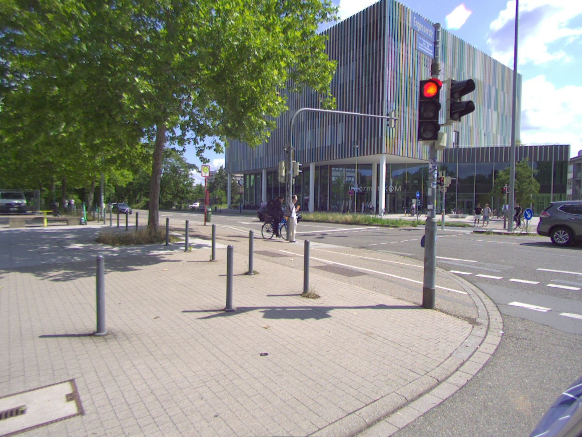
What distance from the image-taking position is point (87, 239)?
11.7m

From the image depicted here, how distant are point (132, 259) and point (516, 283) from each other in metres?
8.20

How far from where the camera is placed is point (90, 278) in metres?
6.49

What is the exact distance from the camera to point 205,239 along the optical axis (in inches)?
482

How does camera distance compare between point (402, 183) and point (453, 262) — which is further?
point (402, 183)

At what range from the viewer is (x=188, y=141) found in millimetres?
17651

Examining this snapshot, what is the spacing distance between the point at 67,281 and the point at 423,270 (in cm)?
743

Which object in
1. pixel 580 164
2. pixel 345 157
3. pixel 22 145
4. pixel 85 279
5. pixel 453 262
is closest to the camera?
pixel 85 279

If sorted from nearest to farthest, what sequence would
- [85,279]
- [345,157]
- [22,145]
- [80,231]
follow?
[85,279], [22,145], [80,231], [345,157]

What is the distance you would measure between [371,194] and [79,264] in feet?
179

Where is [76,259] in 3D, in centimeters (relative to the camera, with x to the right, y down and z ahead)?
(-509, 93, 850)

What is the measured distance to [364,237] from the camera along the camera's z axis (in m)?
16.7

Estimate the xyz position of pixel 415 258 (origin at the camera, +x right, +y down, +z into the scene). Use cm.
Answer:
(371, 113, 1083)

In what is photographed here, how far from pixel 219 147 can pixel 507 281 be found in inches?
565

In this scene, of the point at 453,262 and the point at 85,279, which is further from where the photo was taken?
the point at 453,262

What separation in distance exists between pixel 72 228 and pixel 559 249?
1893 centimetres

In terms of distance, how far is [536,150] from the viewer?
53.0 m

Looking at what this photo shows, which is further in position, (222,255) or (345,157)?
(345,157)

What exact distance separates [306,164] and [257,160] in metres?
11.8

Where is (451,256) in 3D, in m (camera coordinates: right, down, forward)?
(4.81, 1.10, 10.96)

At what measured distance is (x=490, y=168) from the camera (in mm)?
54924

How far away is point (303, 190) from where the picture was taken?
68.8 m

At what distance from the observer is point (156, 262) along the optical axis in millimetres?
8034
